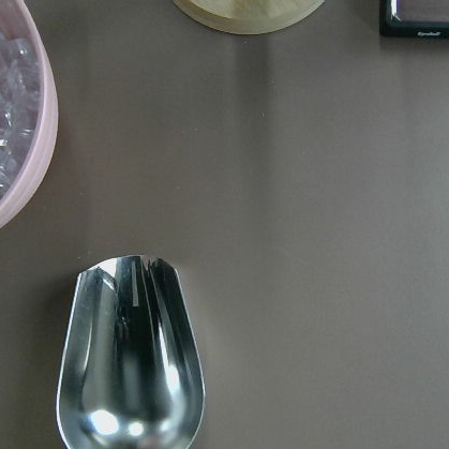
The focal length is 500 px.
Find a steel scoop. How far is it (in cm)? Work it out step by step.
Location: (131, 375)
Edges: (58, 384), (204, 384)
Apparent size = 204 - 58 = 146 px
Physical size ≈ 9.6 cm
Depth = focal length × physical size / apparent size = 500 × 9.6 / 146 = 32.9 cm
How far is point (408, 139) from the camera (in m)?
0.362
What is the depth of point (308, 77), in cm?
36.4
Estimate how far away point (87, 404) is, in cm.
32.8
